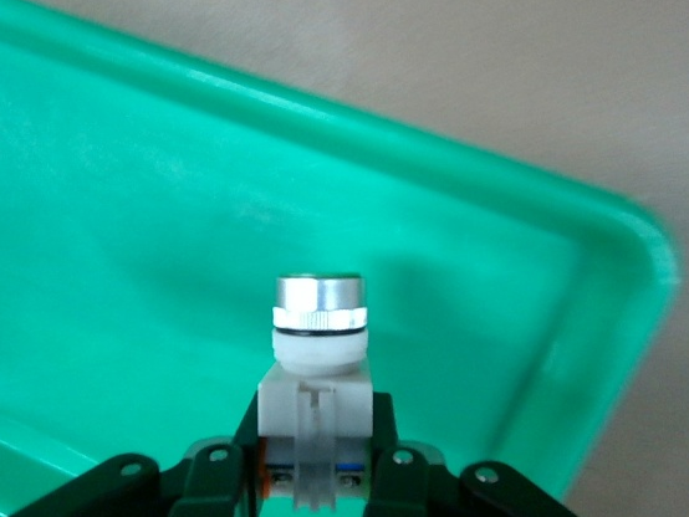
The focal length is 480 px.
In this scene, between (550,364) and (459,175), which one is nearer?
(459,175)

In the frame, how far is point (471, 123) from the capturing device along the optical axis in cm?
17.6

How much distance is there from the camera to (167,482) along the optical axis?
0.116 meters

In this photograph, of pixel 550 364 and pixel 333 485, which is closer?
pixel 333 485

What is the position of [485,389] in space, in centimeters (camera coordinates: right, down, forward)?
(5.9, 5.5, 20.0)

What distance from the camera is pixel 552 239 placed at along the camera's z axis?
0.585 ft

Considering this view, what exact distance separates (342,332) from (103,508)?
66 mm

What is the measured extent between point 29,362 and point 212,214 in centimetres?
13.5

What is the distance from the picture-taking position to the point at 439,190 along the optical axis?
7.15 inches

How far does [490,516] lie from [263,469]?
0.061 metres

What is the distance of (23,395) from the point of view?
0.838 feet

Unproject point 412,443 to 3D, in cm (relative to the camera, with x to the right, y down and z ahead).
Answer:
(2.0, 5.4, 14.1)

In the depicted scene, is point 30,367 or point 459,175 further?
point 30,367

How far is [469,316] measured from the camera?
193mm

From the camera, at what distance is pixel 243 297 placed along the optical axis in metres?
0.212

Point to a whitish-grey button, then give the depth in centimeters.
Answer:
[315, 383], 12.5 centimeters

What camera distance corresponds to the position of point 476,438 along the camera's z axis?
206 millimetres

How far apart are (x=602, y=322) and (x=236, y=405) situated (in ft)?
0.529
